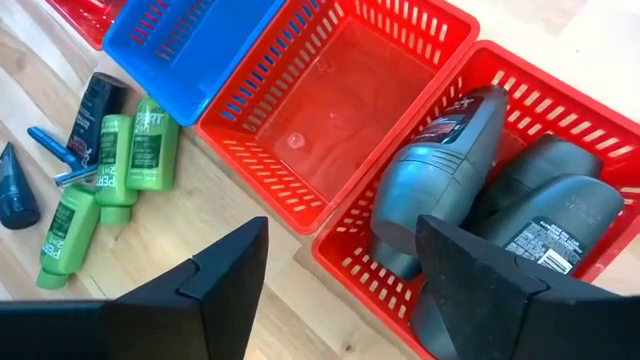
Q: Checking: how far is the outer red tray near (x=560, y=110) from my camera right now? Tell me briefly.
A: Close to 7 inches.
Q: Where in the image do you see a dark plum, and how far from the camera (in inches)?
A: I can't see the dark plum here.
